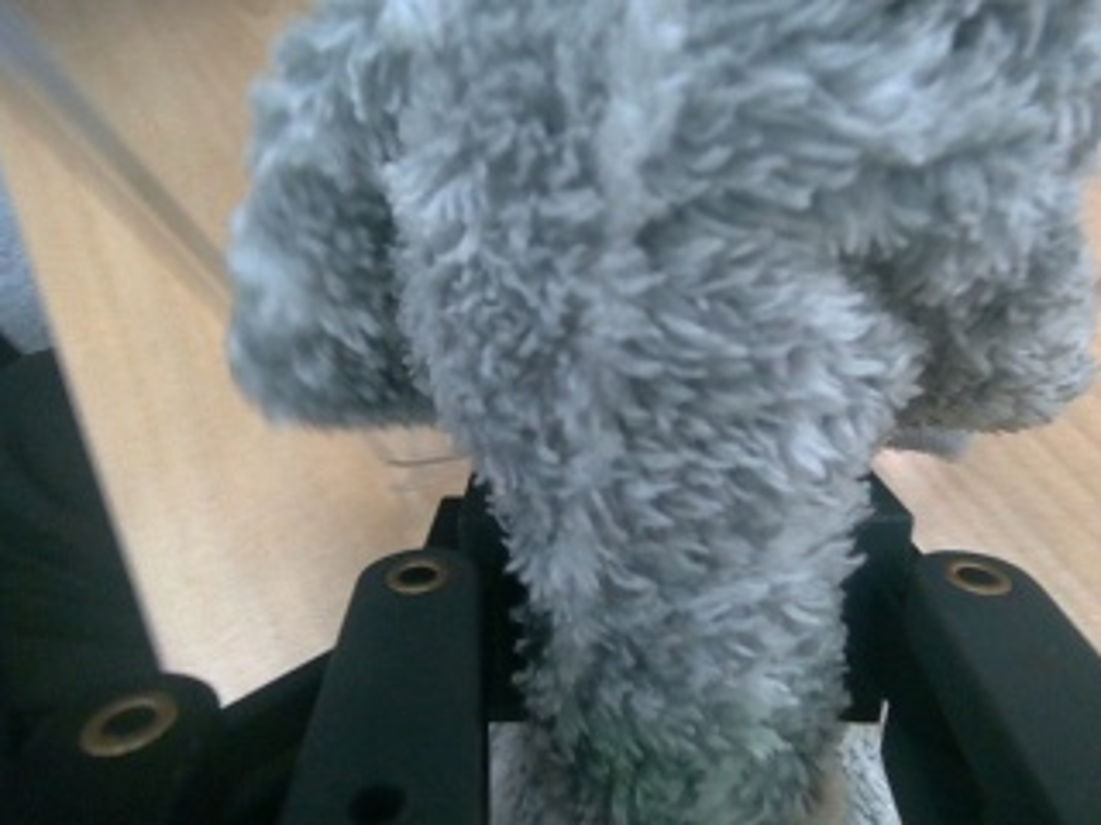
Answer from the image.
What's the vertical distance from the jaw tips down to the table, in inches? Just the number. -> 2.3
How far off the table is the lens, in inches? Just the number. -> 6.4
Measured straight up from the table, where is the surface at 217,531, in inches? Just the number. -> 0.0
